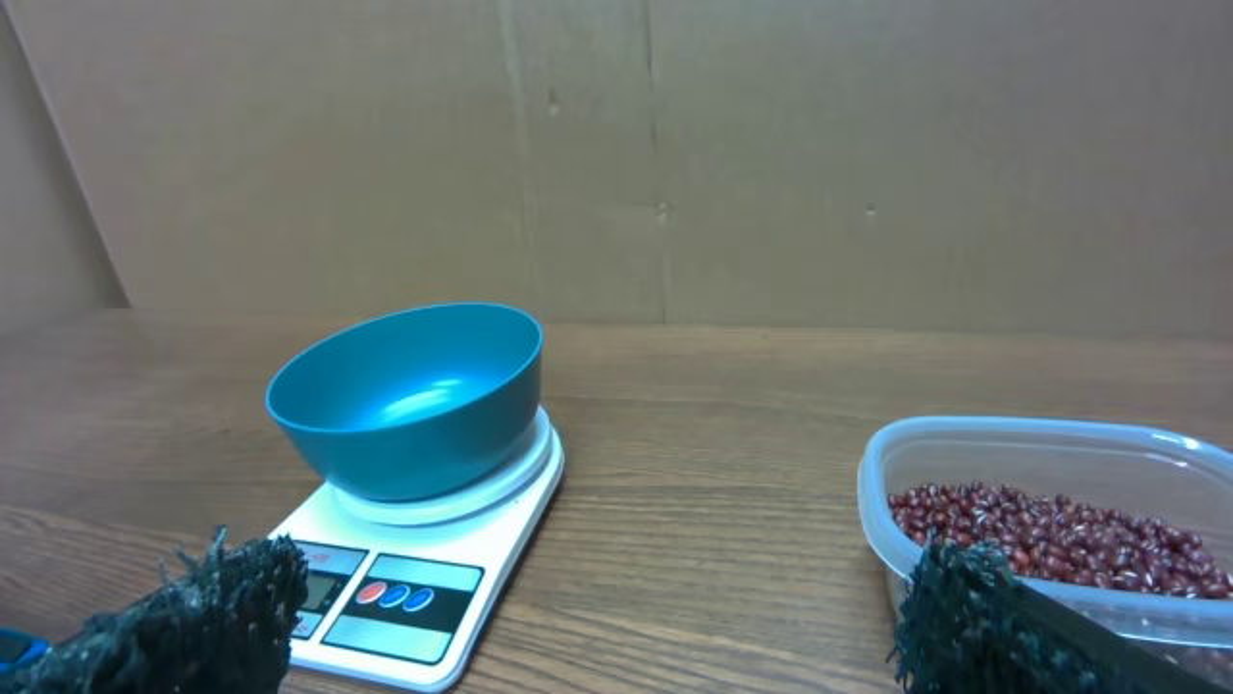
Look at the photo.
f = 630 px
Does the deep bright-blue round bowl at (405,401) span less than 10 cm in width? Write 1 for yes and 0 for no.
0

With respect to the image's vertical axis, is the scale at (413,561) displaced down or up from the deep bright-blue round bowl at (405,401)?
Down

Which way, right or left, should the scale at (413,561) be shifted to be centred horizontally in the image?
Right

